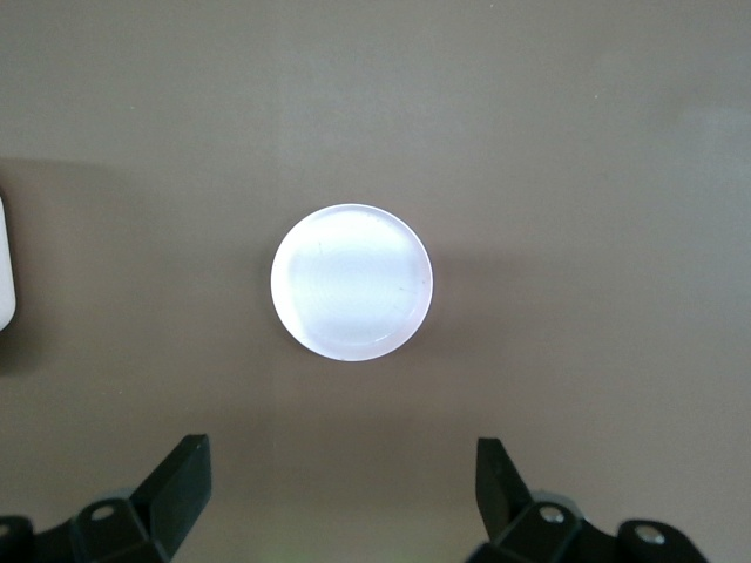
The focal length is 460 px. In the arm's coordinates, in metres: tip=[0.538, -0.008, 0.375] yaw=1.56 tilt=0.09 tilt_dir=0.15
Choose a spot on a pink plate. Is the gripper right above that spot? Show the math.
Pink plate: at (351, 283)
Spot straight below the gripper: (361, 270)
Gap right in the picture ~ -0.012 m
Gap up in the picture ~ -0.015 m
Picture right, in the arm's axes = (cos(yaw), sin(yaw)) = (cos(1.56), sin(1.56)) = (0.011, 1.000)
Picture up, in the arm's axes = (-sin(yaw), cos(yaw)) = (-1.000, 0.011)
Move = gap right * picture right + gap up * picture up = -0.012 * (0.011, 1.000) + (-0.015) * (-1.000, 0.011) = (0.015, -0.012) m
New position = tip + move = (0.538, -0.008) + (0.015, -0.012) = (0.553, -0.020) m
Distance to move = sqrt(0.015**2 + (-0.012)**2) = 0.019 m
Lined up (within 0.02 m)? 0.019 < 0.02, so yes
